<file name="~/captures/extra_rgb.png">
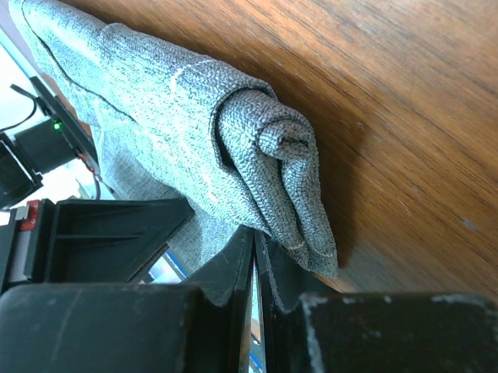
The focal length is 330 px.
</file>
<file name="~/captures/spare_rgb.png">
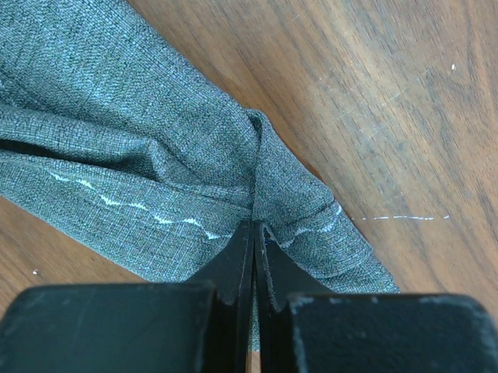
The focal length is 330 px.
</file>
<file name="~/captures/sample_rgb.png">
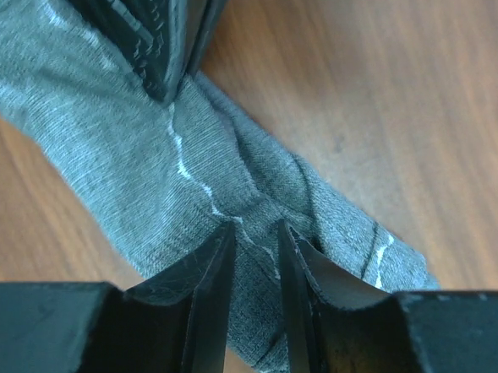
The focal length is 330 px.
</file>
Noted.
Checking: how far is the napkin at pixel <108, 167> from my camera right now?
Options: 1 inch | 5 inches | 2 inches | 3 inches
5 inches
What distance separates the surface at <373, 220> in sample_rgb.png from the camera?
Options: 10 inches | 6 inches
6 inches
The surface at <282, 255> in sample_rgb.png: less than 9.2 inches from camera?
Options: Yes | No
Yes
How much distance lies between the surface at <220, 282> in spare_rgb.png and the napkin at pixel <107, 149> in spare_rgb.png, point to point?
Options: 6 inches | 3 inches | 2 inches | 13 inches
3 inches
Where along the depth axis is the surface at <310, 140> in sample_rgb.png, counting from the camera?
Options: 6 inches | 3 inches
6 inches
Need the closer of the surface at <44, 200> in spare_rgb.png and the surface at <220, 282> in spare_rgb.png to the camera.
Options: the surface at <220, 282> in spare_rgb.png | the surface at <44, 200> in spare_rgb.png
the surface at <220, 282> in spare_rgb.png
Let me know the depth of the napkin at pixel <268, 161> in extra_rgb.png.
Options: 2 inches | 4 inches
4 inches
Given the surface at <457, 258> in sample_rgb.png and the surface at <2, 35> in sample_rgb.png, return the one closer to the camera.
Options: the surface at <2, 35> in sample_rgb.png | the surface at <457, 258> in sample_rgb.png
the surface at <2, 35> in sample_rgb.png
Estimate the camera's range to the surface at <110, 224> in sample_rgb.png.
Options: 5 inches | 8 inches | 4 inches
5 inches
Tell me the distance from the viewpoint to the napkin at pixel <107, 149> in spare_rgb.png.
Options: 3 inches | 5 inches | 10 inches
5 inches
